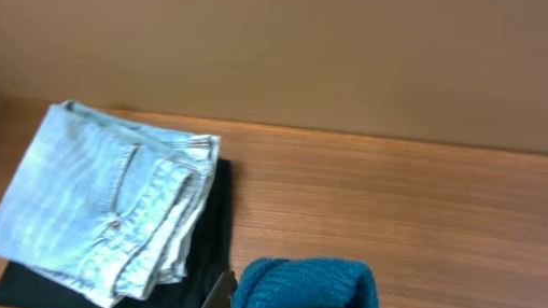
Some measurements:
Point 318,99 or point 146,207, which one's closer? Tell me briefly. Answer: Pretty sure it's point 146,207.
how far away is point 469,142 from the camera in this shot
Tell me briefly. Answer: Around 529 millimetres.
From the camera, how far is point 100,31? Tell me briefly. Answer: Roughly 462 millimetres from the viewpoint.
